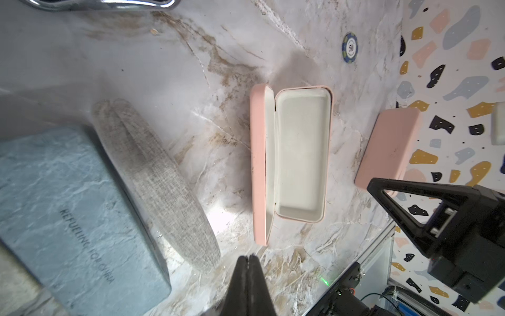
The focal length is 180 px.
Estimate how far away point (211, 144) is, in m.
0.193
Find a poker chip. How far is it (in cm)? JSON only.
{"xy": [349, 44], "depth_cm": 27.6}
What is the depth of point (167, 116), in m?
0.165
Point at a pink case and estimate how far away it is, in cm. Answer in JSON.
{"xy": [279, 187], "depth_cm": 25.3}
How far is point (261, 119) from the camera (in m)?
0.156
